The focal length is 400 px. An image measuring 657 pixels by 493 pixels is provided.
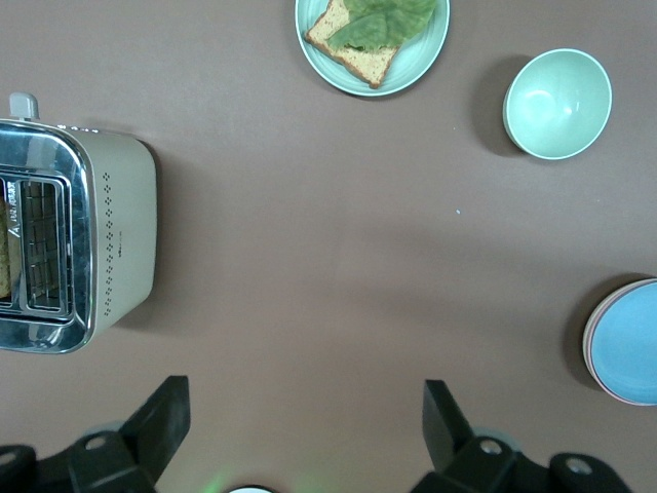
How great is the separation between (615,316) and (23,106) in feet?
2.733

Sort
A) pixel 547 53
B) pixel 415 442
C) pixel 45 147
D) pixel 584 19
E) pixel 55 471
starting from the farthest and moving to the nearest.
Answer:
pixel 415 442 > pixel 584 19 > pixel 547 53 > pixel 45 147 > pixel 55 471

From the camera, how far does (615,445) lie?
67.2cm

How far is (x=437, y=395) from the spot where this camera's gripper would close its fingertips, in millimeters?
57

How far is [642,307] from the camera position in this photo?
60.3 centimetres

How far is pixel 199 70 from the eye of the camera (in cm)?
54.5

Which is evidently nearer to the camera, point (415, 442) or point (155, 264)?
point (155, 264)

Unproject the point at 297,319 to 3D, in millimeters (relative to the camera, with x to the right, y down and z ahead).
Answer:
(-54, 107, 622)

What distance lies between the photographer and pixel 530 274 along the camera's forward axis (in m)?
0.609

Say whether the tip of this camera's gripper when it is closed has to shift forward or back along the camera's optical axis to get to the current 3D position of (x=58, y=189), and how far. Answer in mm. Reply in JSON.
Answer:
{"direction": "forward", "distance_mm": 237}

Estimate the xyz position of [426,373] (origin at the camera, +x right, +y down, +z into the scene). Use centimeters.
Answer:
(15.3, 19.8, 64.2)

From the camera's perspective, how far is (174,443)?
0.136 metres

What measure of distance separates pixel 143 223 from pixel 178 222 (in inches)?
2.59

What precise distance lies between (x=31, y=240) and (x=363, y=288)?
423 millimetres

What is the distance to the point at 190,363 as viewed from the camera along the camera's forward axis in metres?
0.636

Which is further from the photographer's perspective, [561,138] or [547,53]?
[561,138]

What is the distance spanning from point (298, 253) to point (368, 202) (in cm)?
12.8

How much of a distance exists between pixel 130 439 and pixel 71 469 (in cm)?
1.9

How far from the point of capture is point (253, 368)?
2.095 feet

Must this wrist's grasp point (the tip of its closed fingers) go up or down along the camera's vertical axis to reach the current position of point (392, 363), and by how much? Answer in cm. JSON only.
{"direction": "down", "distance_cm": 11.8}

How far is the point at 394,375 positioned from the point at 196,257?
363mm

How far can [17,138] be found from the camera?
0.391m

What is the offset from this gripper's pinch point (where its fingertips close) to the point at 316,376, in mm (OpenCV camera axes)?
(-14, 140, 478)

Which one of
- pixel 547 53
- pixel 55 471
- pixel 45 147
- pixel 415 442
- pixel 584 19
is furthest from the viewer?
pixel 415 442

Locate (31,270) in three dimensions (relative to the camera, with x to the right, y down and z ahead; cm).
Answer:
(-32.8, 2.1, 43.0)

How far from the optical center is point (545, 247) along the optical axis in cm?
60.0
